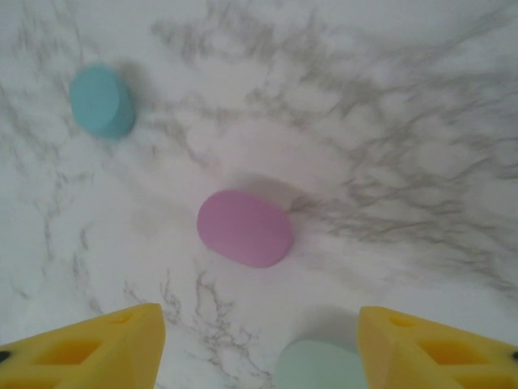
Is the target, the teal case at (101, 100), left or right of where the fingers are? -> Left
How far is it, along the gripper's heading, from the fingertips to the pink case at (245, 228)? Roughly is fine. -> 0.09m
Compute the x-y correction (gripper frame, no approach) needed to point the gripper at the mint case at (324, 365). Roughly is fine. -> Right: 0.03m, down: 0.08m
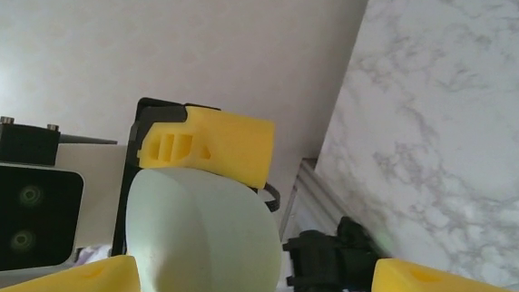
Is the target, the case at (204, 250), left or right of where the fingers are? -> Left
